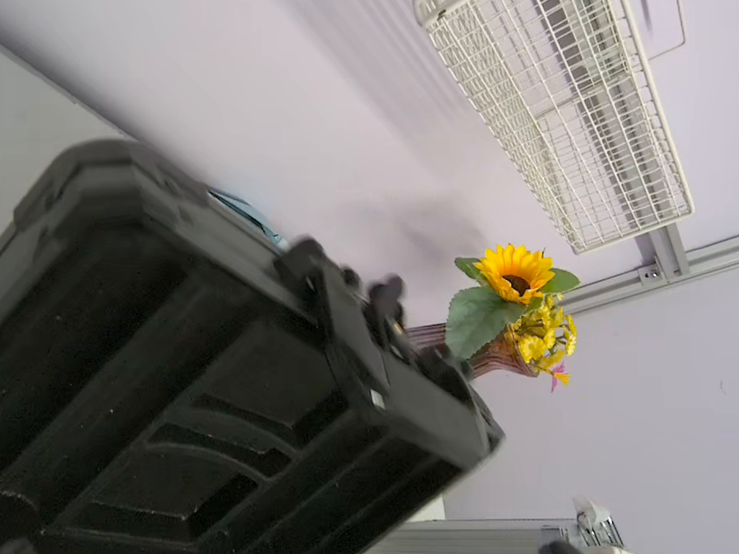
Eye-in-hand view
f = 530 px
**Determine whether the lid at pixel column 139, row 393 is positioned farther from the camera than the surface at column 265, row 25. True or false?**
false

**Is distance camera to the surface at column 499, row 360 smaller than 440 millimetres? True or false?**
false

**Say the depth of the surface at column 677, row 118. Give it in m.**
From where the picture was taken, the surface at column 677, row 118 is about 0.593 metres away.

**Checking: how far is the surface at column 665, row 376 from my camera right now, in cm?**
From where the picture was taken, the surface at column 665, row 376 is about 82.3 centimetres away.

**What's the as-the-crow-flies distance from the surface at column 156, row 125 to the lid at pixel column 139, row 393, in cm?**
The surface at column 156, row 125 and the lid at pixel column 139, row 393 sit about 39.6 centimetres from each other.

